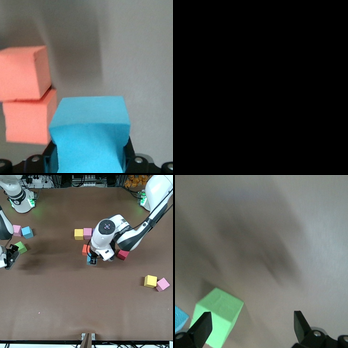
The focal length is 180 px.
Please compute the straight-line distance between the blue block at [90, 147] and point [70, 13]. About 196 millimeters
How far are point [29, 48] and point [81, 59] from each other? About 75 millimeters
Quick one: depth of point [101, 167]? About 141 millimeters
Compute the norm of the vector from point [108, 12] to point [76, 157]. About 200 millimeters
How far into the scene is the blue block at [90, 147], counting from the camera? About 136 millimeters
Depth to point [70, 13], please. About 259 millimeters
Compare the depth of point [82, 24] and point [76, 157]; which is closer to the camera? Point [76, 157]
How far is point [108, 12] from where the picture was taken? About 254 millimeters
